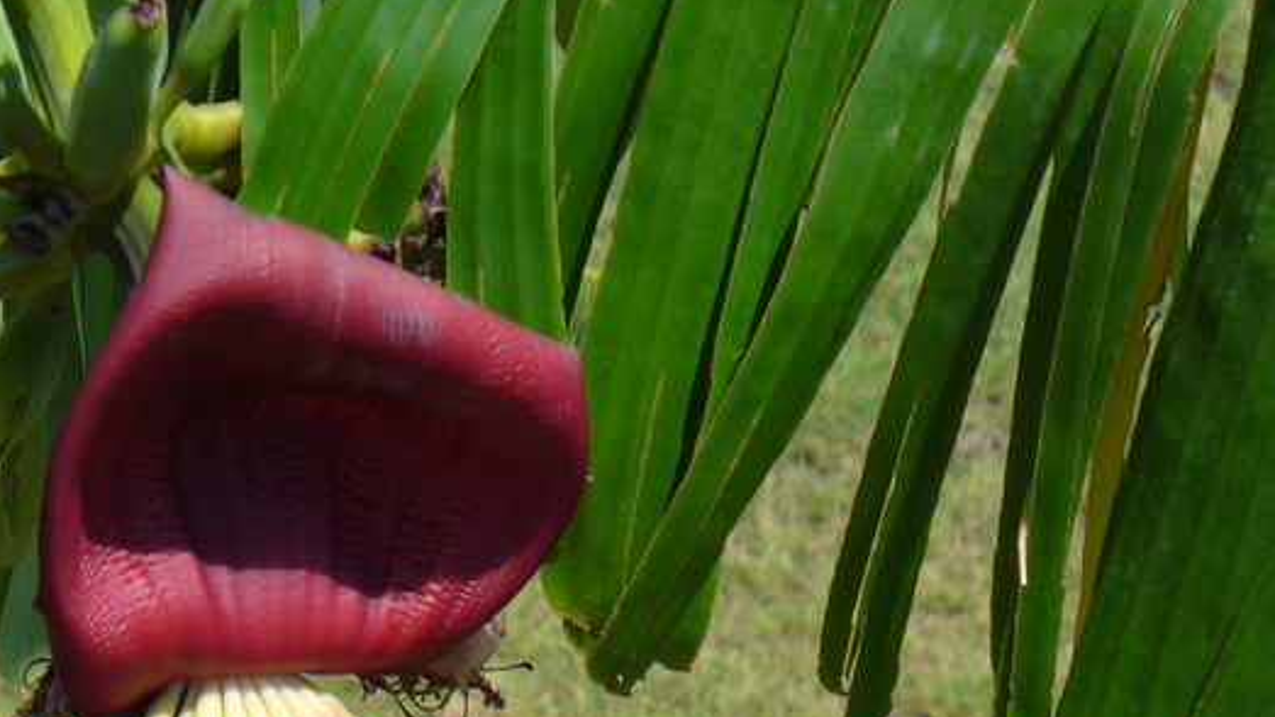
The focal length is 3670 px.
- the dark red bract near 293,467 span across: 0.13 m
